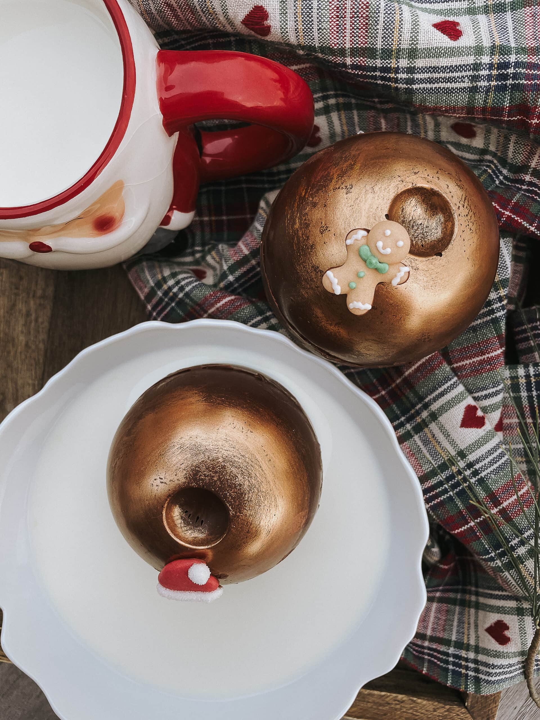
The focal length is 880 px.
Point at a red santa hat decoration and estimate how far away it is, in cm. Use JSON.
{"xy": [189, 582], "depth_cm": 23.6}
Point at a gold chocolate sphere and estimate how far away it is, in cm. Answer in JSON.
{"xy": [358, 269], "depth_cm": 22.8}
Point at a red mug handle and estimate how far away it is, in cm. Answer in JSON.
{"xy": [229, 101], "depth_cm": 23.9}
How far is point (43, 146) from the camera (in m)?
0.250
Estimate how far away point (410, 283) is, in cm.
23.1
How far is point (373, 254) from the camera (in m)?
0.224
